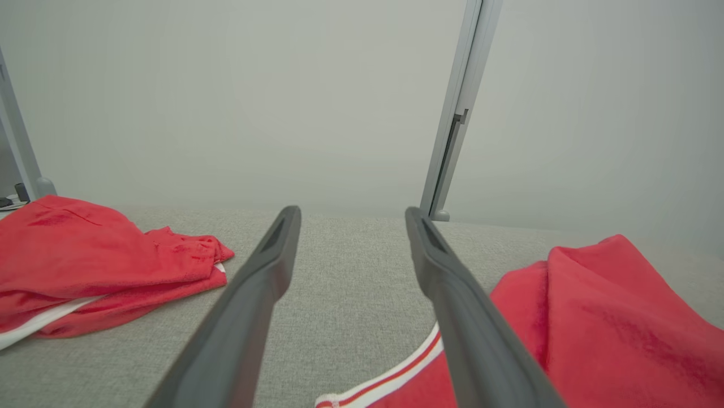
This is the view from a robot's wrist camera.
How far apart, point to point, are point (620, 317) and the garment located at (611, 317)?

0.7 cm

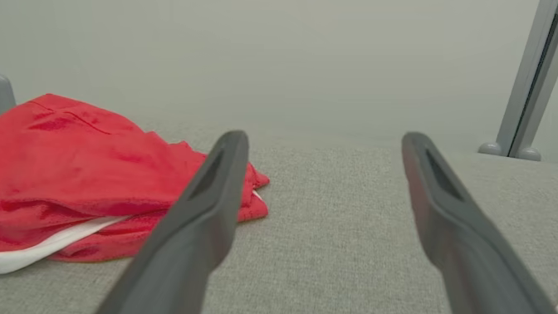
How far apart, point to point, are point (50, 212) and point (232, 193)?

22.5 cm

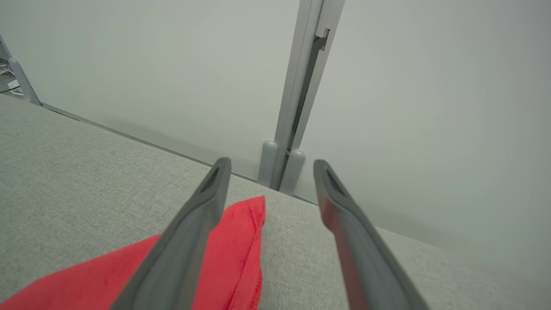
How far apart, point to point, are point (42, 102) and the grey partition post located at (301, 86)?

100.1 cm

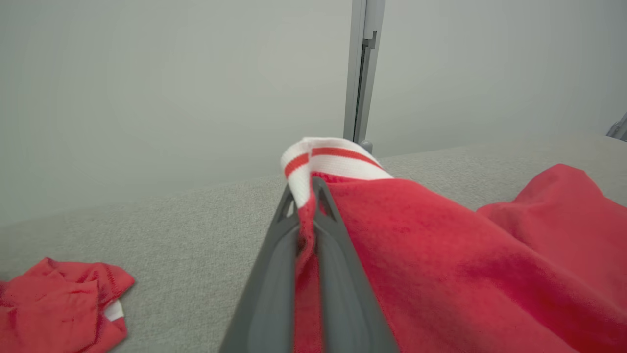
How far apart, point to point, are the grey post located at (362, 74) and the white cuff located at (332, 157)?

50.8 cm

